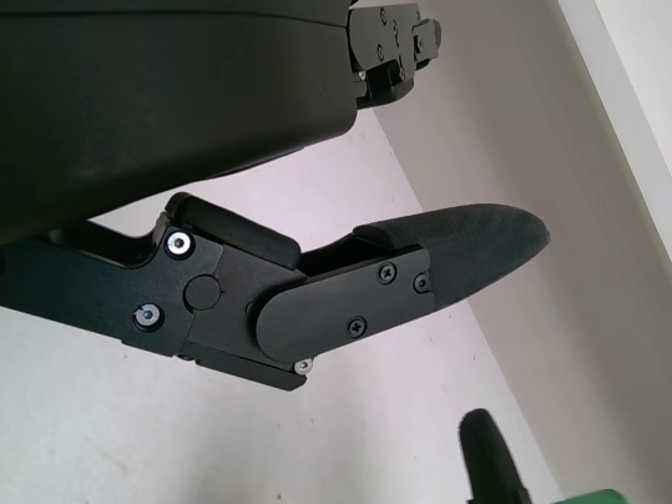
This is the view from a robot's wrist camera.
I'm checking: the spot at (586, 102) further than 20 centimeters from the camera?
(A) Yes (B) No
A
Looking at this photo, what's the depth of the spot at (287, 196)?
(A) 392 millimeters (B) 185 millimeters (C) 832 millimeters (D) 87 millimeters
A
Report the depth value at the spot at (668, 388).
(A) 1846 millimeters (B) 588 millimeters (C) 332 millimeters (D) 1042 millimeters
B
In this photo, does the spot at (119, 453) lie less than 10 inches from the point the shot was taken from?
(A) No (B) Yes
B
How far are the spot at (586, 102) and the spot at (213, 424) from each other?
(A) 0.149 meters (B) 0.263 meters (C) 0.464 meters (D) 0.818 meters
C
